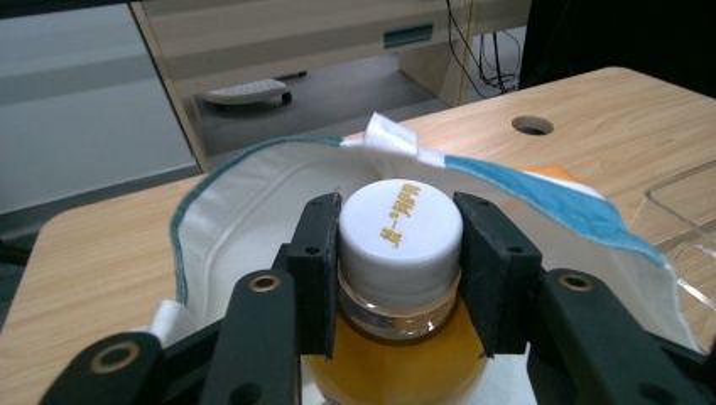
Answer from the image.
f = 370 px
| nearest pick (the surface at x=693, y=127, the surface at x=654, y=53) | The surface at x=693, y=127. |
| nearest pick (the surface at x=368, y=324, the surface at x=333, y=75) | The surface at x=368, y=324. |
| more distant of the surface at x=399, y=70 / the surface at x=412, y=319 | The surface at x=399, y=70. |
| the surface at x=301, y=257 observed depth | 3 inches. |
